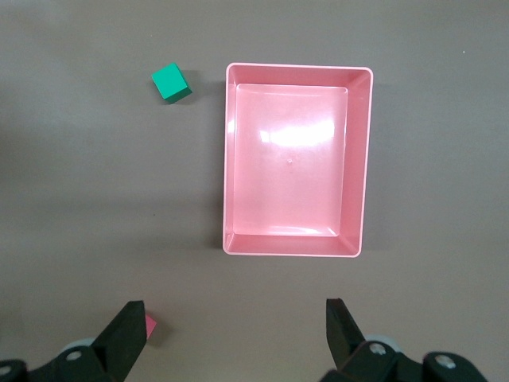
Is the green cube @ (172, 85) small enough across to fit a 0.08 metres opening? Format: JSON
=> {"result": true}
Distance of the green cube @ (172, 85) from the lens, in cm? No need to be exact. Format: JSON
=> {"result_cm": 54}
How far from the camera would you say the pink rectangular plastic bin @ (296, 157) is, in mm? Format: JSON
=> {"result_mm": 615}
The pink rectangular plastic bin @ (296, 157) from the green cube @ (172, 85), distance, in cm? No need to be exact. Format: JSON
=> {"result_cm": 27}
